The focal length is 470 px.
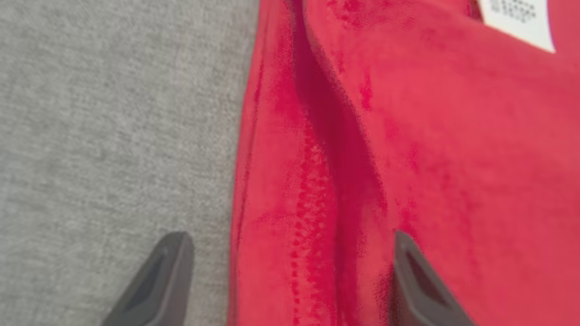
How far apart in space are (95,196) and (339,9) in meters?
0.07

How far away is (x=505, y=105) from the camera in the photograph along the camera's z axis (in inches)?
4.83

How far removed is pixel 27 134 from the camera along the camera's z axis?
9.7 centimetres

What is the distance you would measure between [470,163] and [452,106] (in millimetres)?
16

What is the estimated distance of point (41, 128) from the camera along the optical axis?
0.10 m

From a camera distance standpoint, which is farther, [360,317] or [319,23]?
[319,23]

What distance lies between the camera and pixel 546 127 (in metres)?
0.12

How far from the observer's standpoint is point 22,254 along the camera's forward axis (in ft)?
0.29

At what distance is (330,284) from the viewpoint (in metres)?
0.10

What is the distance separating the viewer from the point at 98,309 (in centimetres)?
8.6

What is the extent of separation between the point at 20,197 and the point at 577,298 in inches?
4.79

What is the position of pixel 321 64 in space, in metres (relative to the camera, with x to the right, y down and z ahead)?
(0.008, -0.023, 0.112)

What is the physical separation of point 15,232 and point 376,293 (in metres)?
0.07

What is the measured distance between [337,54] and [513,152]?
0.05m

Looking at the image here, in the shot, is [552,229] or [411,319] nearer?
[411,319]

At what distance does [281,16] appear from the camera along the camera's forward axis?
12.2 centimetres

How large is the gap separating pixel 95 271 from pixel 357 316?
2.02 inches

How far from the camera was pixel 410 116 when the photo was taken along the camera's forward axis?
0.11 meters

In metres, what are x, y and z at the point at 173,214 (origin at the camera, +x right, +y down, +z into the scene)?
(-0.024, 0.011, 0.096)

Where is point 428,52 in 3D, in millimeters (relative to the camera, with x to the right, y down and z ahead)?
(36, -29, 123)

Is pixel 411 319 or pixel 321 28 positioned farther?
pixel 321 28
